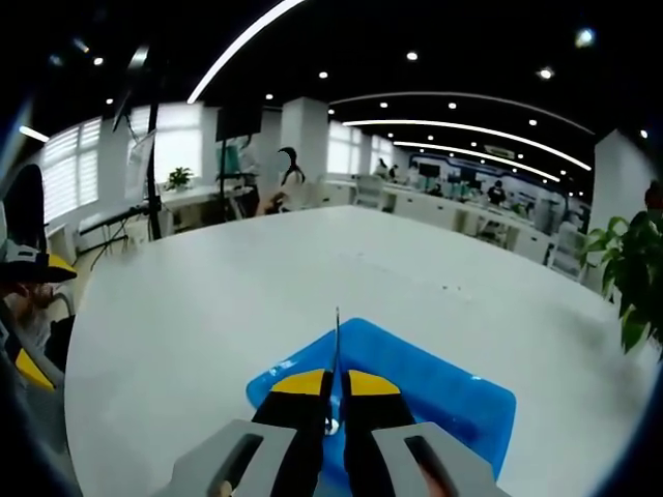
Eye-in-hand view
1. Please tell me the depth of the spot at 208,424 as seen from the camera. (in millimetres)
123
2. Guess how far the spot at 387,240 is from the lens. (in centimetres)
60.7
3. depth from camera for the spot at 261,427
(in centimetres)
5.1
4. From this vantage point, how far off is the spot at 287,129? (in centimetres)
365.3
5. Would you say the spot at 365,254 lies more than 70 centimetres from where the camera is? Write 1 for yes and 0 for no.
0
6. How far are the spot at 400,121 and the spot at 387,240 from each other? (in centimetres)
485.4
